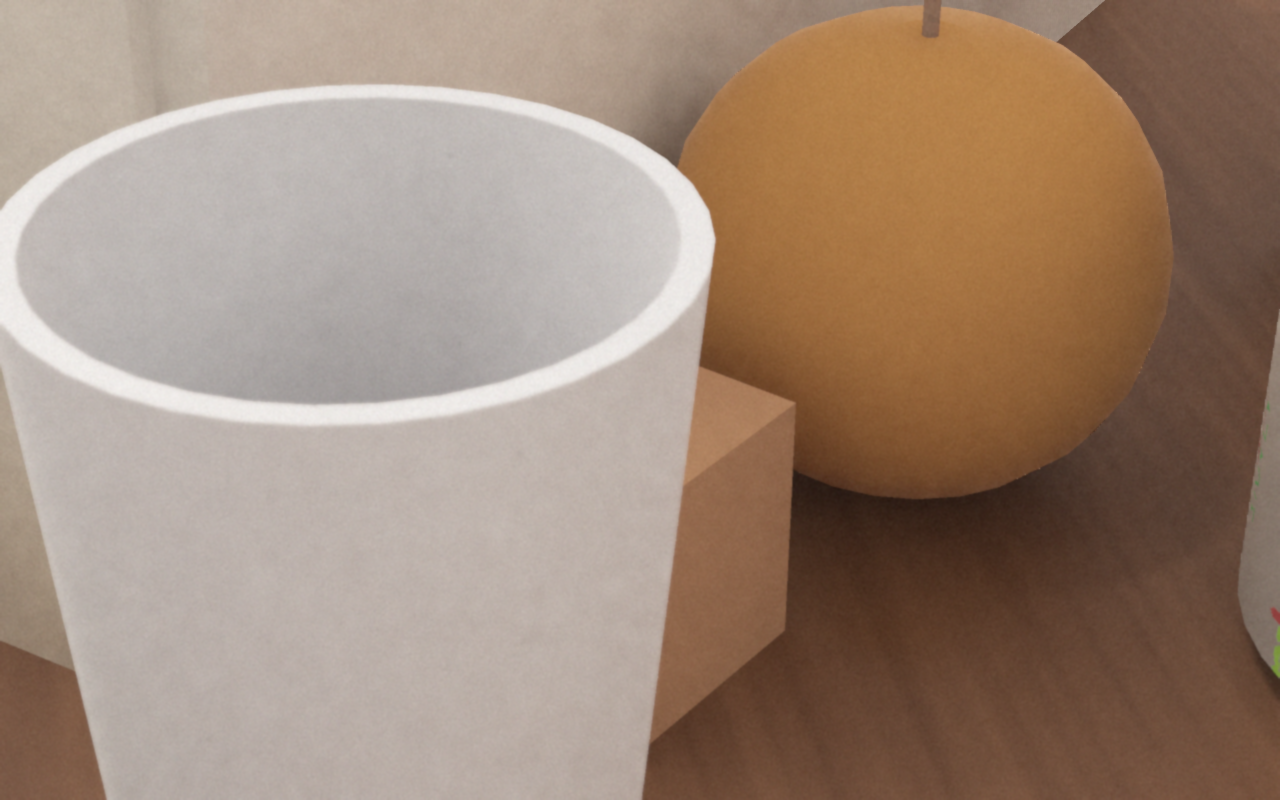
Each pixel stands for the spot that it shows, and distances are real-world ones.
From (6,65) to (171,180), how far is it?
6.5cm

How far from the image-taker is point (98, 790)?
344mm

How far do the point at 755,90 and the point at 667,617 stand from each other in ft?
0.272

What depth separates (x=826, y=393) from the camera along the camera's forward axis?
1.220 ft

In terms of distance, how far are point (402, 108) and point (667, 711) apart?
11.5cm

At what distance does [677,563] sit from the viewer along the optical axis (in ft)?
1.127

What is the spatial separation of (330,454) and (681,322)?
0.035 m

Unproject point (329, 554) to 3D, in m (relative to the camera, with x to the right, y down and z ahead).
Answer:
(-0.026, 0.013, 0.221)

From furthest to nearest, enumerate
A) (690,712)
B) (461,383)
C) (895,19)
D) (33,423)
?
(895,19) > (690,712) > (461,383) > (33,423)

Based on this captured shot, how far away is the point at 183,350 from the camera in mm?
271

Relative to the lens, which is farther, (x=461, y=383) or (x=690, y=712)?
(x=690, y=712)

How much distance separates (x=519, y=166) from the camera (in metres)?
0.267

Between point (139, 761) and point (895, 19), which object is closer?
point (139, 761)

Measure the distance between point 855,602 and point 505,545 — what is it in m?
0.163

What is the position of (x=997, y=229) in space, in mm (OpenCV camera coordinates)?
(49, -23, 362)

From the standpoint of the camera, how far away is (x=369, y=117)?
0.269 metres

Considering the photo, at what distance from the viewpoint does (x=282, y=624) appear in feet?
0.743

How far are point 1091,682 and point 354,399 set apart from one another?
13.1 centimetres

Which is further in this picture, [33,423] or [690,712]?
[690,712]

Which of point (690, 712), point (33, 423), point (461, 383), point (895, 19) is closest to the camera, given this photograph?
point (33, 423)

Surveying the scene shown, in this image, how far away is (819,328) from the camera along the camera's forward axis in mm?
367

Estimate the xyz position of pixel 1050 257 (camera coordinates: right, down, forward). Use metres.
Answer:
(0.057, -0.020, 0.365)

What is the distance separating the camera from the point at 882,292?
363 mm
